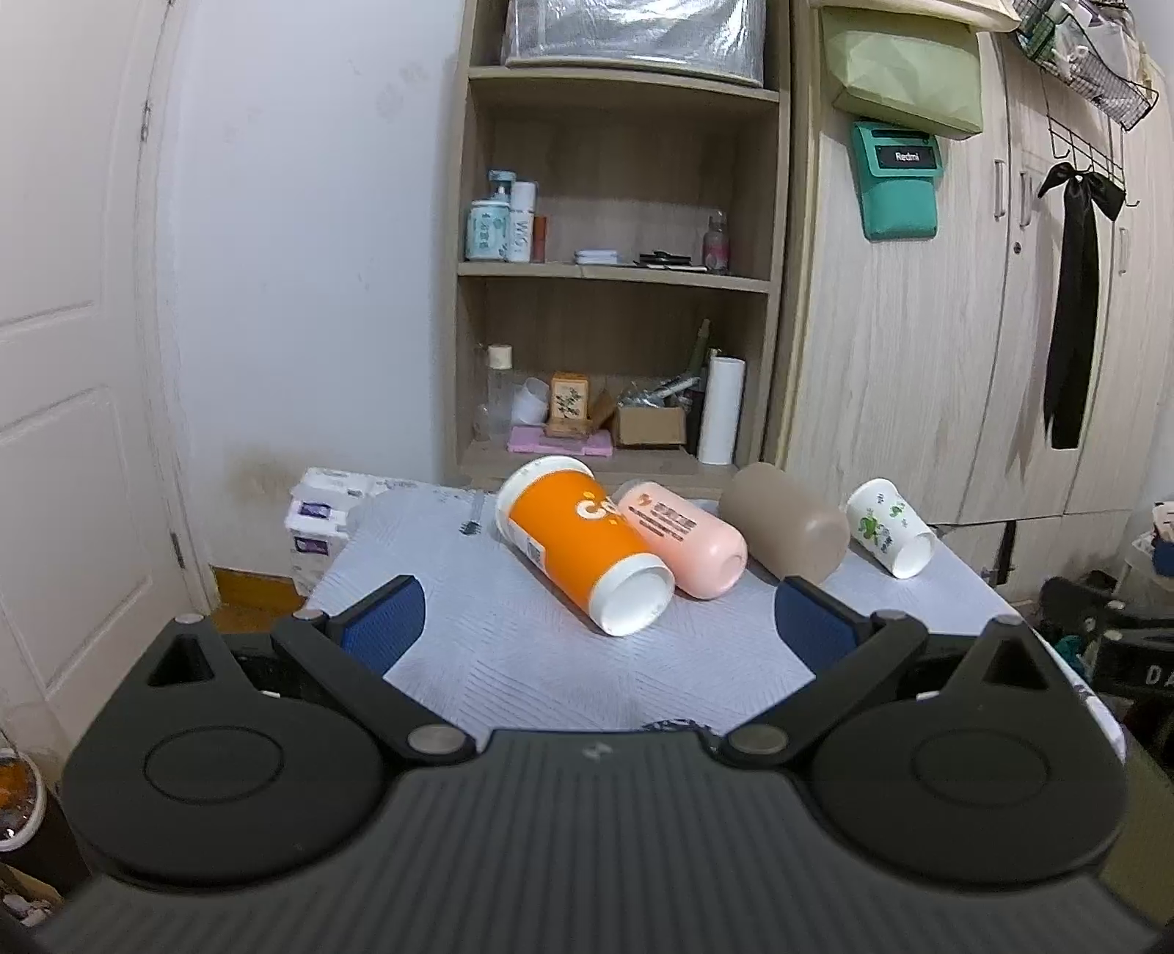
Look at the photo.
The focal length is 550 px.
If the arm on the image's left takes whichever of the two is further left, which does it take, the pink tumbler or the white leaf-printed paper cup at (882, 521)?
=> The pink tumbler.
To centre the white leaf-printed paper cup at (882, 521) in a zoomed-in view, which direction should the image itself be dragged, right or left?
=> Left.
